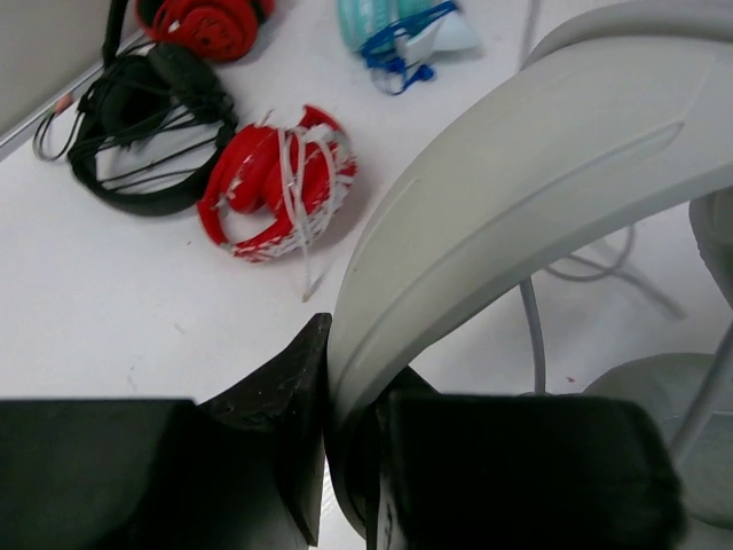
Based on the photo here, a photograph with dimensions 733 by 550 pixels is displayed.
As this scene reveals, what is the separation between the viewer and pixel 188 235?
1.499 feet

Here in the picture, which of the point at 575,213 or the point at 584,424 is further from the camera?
the point at 575,213

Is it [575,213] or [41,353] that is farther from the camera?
[41,353]

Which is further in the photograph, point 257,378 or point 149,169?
point 149,169

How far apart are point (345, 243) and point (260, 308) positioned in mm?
102

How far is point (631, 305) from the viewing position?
1.286ft

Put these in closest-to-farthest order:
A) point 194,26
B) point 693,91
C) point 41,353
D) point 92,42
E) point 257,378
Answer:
point 693,91, point 257,378, point 41,353, point 194,26, point 92,42

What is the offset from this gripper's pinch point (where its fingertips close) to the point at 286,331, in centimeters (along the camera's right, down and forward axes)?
(-6.7, 3.2, 26.6)

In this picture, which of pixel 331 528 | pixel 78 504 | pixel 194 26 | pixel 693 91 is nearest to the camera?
pixel 78 504

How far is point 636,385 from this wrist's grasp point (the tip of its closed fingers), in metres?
0.139

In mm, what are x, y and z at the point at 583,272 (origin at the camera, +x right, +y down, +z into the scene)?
(197, -6, 406)

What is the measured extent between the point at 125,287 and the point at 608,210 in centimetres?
47.1

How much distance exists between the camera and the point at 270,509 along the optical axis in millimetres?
64

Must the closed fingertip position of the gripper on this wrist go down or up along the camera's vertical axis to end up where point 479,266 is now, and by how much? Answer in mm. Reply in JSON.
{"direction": "up", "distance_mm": 19}

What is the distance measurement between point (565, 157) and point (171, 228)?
1.499 ft

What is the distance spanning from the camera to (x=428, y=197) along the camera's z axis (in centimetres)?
8.8

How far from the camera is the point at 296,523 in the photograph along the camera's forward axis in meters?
0.079

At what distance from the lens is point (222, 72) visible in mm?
521

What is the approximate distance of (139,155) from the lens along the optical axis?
49.2 centimetres

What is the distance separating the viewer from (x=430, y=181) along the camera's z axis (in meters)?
0.091

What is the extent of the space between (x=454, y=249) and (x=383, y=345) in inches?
0.89

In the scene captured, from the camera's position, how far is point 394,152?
1.523 feet

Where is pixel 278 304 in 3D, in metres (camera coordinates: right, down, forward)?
(-0.083, 0.024, 0.424)

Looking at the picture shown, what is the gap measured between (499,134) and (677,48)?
2.9cm

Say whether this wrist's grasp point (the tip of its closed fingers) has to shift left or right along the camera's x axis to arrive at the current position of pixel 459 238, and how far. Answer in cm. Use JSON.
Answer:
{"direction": "right", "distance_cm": 2.2}

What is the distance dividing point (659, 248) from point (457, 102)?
0.243m

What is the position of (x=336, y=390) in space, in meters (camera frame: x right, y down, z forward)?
(-0.006, 0.023, 0.095)
